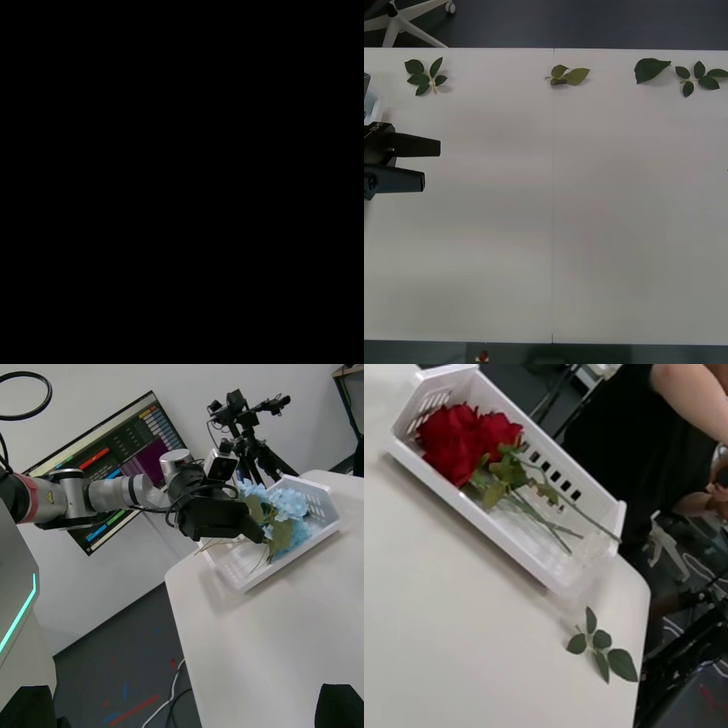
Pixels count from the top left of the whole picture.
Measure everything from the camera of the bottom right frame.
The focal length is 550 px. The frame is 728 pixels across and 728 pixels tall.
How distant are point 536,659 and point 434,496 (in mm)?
287

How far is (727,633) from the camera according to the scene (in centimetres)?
110.7

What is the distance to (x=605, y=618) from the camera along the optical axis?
35.78 inches

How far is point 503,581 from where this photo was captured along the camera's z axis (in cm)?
78.3

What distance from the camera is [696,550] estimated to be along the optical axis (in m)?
4.448

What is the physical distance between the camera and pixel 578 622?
2.748 feet

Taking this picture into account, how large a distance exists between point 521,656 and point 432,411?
436mm

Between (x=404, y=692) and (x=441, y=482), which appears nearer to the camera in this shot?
(x=404, y=692)

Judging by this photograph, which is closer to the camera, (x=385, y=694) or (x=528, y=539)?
(x=385, y=694)

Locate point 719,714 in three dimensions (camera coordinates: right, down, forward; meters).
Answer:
(0.924, 0.900, 2.757)

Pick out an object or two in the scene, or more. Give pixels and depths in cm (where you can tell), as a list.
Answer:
- red artificial roses (464, 437): 86.0 cm
- white straight-rimmed box (520, 538)

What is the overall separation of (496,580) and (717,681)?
263.2cm

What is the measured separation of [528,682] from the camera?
2.141 ft

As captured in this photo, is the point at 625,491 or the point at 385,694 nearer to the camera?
the point at 385,694

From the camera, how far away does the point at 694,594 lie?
125.7cm

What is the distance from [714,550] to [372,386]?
12.613 feet

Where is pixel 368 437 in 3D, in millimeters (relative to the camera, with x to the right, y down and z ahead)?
(-246, -150, 821)

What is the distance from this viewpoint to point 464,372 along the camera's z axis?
935mm
